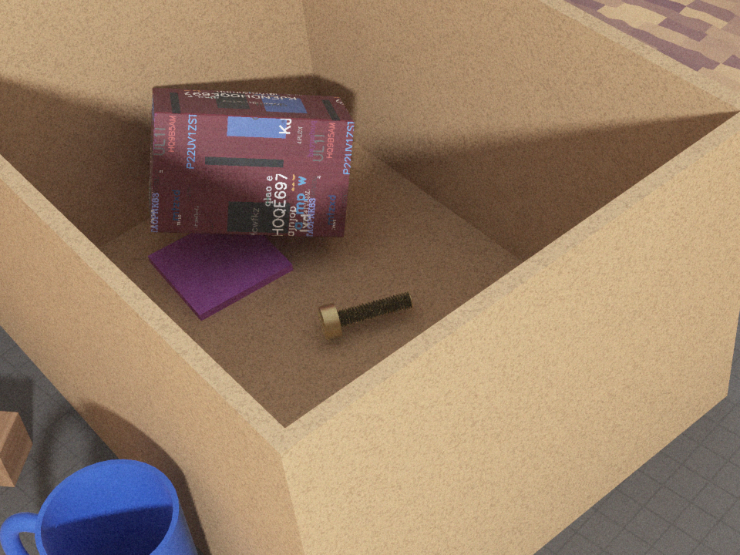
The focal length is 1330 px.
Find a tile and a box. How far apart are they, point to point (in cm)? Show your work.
Tile: pixel (218, 268), depth ≈ 91.1 cm
Box: pixel (249, 163), depth ≈ 86.5 cm
Offset in the image plane ≈ 7.3 cm
Depth offset = 91.1 - 86.5 = 4.6 cm
Total distance = sqrt(offset in the image plane^2 + depth offset^2) = sqrt(7.3^2 + 4.6^2) = 8.6 cm
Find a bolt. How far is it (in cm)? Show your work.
Location: (359, 313)
Edges: (321, 323), (411, 299)
Size in the image = sqrt((411 - 321)^2 + (323 - 299)^2) = 93 px
Physical size ≈ 6.2 cm
Depth = focal length * physical size / size in the image = 1330 * 6.2 / 93 = 88.7 cm
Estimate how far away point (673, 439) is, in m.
0.78
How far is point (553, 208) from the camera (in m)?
0.83
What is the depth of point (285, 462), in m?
0.53
